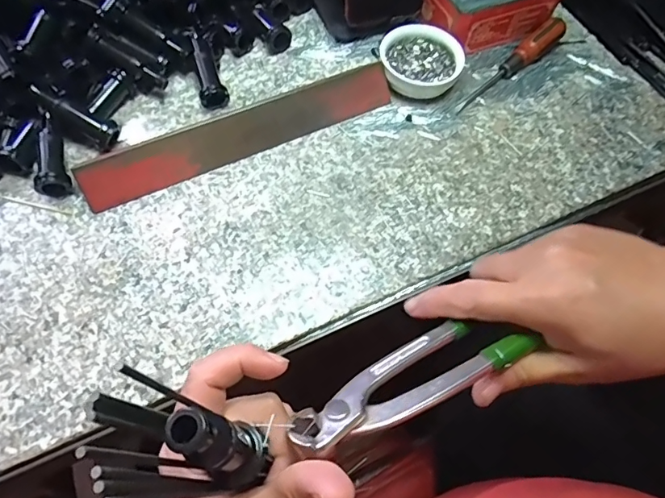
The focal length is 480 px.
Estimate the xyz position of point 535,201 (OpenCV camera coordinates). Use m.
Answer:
(0.165, -0.039, 0.386)

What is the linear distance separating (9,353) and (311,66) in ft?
1.089

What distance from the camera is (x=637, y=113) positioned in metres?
0.438

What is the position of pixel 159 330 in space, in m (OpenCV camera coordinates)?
(-0.116, 0.055, 0.320)

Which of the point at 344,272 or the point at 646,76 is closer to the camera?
the point at 344,272

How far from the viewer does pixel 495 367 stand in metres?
0.236

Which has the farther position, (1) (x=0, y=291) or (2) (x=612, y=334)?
(1) (x=0, y=291)

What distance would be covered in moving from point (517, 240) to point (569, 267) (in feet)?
0.468

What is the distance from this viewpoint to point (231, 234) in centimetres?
35.6

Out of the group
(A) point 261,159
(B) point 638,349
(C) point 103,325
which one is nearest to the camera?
(B) point 638,349

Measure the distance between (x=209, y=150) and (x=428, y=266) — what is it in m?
0.192

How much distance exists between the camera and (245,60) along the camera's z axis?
44.0 cm

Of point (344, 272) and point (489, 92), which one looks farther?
point (489, 92)

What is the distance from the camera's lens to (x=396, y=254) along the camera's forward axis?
1.168 ft

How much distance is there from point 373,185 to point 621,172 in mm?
215

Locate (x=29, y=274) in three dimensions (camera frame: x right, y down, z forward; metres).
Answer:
(-0.213, 0.018, 0.333)

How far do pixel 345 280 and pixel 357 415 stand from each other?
0.134 m

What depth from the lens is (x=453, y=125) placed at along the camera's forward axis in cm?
41.9

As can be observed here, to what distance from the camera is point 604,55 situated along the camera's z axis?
474mm

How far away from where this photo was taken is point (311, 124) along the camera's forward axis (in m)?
0.393

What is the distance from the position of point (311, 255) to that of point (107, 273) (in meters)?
0.145

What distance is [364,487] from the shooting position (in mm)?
590

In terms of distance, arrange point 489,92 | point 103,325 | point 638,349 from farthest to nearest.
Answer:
point 489,92 → point 103,325 → point 638,349
